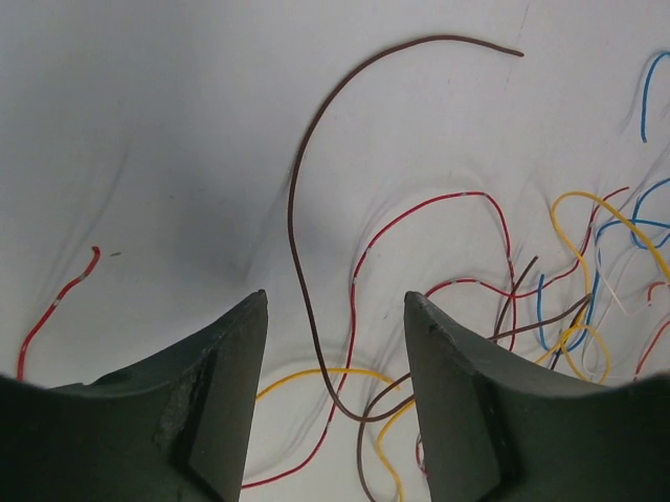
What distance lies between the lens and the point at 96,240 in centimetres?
12.7

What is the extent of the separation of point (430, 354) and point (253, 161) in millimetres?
89

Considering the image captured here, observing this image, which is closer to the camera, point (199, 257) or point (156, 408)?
point (156, 408)

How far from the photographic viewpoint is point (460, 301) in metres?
0.212

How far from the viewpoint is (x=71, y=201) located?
0.400 ft

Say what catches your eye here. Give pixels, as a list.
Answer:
- brown cable (291, 209)

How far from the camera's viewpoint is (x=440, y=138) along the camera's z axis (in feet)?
0.599

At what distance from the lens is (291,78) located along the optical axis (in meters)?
0.145

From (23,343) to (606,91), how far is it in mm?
298

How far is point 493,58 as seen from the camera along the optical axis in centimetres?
18.8

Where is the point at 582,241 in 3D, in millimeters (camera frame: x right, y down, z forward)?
(152, -8, 253)

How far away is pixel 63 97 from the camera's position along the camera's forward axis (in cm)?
11.5

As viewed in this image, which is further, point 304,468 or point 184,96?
point 304,468

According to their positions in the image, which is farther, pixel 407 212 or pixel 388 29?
pixel 407 212

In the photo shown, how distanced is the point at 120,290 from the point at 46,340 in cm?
2.6

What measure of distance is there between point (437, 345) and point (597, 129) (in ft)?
0.681

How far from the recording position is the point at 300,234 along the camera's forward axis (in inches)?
6.32

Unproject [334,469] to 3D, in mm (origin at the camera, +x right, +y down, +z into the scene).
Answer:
(-2, 104, 196)
